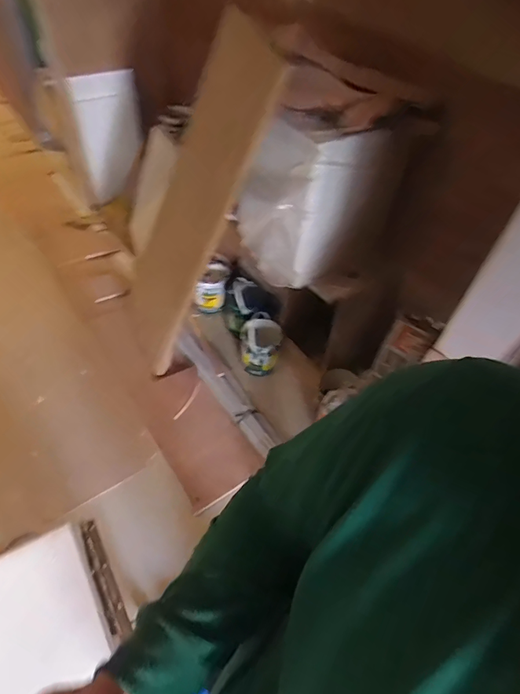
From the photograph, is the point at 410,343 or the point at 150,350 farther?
the point at 150,350

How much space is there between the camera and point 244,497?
1.347 feet

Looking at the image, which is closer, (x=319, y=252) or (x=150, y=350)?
(x=319, y=252)

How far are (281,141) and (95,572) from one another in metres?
1.044

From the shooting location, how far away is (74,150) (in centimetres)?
245.0

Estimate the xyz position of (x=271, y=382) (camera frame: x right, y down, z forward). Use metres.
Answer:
(0.050, 0.148, 1.822)

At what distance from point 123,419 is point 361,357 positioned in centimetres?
101.3

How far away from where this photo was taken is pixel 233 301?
1.848 m

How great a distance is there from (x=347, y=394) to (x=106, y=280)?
1.360m

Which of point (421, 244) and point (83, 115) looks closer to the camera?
point (421, 244)

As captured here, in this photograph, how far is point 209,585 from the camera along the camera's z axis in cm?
35.7

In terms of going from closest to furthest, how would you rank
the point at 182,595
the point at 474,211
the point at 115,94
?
1. the point at 182,595
2. the point at 474,211
3. the point at 115,94

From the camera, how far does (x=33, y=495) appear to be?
4.503 feet

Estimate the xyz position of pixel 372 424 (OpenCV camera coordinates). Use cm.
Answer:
(6.2, 4.3, 23.7)

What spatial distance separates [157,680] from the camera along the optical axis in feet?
1.006

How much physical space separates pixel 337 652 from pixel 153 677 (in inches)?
6.01

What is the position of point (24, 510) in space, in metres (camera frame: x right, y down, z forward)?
(-0.741, 0.514, 1.355)

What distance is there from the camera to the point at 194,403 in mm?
1764

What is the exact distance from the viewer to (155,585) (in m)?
1.297

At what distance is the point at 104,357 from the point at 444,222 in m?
1.369

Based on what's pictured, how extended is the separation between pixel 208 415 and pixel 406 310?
0.859 meters

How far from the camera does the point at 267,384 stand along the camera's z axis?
5.972 feet

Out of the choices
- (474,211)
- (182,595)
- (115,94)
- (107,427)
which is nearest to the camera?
(182,595)
